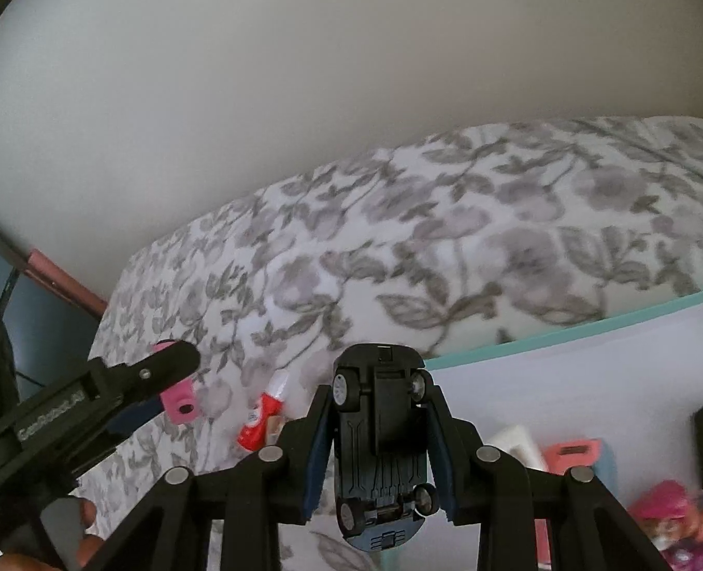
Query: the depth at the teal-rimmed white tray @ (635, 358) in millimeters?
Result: About 136 mm.
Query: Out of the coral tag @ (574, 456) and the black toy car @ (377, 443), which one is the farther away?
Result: The coral tag.
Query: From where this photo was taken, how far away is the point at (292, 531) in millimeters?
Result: About 187 mm.
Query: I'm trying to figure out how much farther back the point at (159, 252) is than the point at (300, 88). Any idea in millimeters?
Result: About 248 mm.
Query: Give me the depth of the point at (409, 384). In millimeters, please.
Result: About 99 mm.
